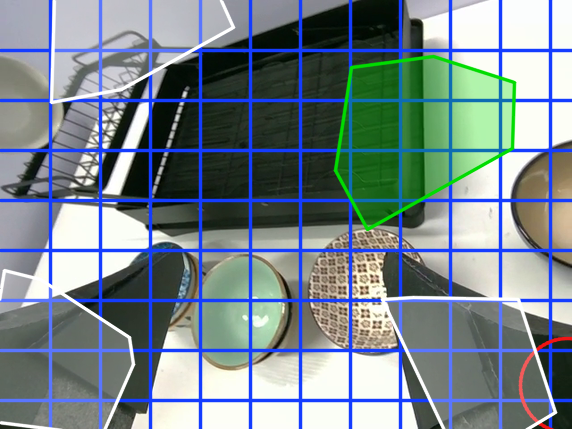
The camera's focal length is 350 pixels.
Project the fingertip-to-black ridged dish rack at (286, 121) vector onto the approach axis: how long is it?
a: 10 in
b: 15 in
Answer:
b: 15 in
